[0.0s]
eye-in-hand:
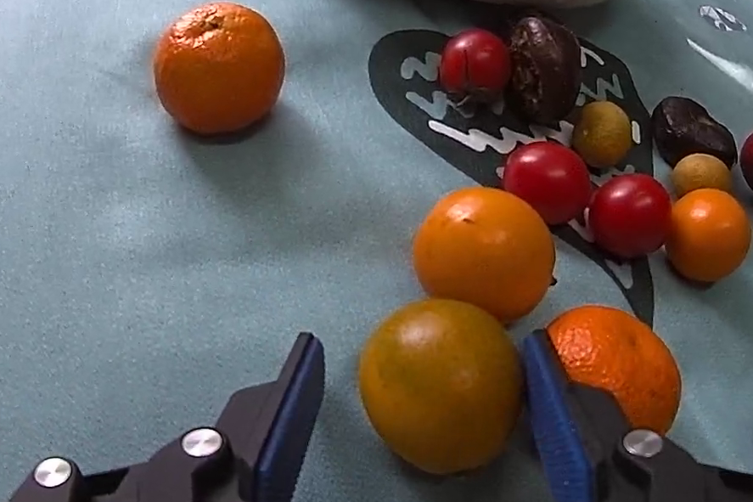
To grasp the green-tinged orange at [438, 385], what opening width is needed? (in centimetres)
Looks like 3.6 centimeters.
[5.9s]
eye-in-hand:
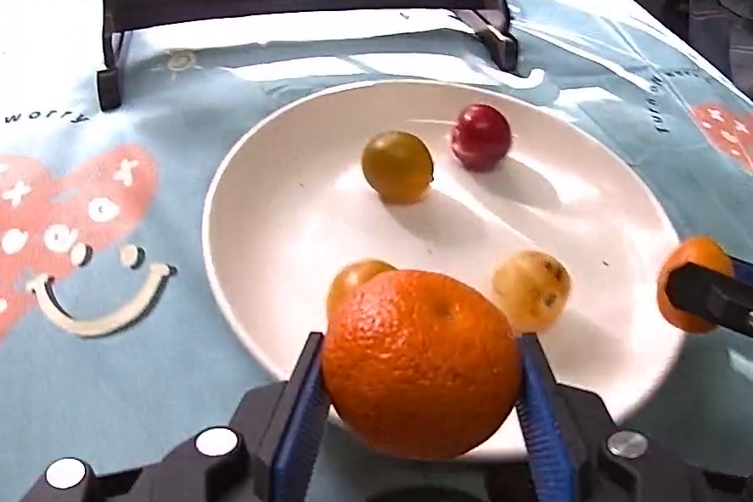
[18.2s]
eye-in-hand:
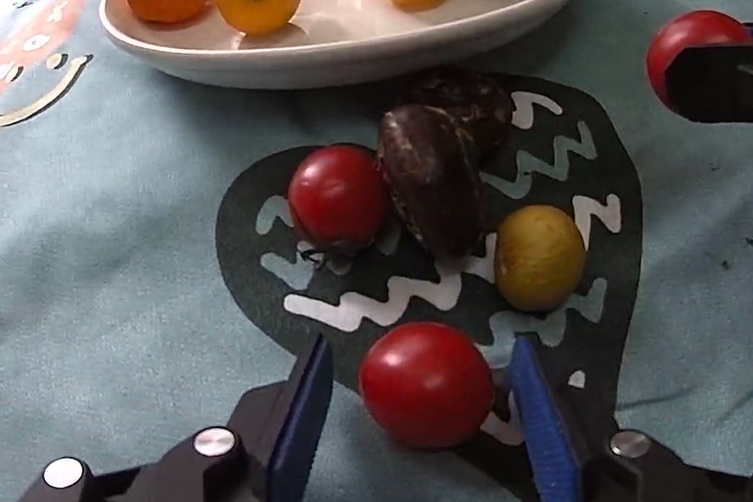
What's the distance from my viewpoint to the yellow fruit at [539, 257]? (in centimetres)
The camera is 12.9 centimeters from the yellow fruit at [539, 257].
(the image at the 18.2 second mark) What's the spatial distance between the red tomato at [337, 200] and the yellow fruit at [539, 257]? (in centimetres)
Roughly 5.5 centimeters.
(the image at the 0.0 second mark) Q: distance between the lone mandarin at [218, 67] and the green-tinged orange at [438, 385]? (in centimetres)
Estimated: 11.2 centimeters.
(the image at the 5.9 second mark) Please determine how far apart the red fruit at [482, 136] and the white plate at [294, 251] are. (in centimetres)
Estimated: 13.4 centimeters.
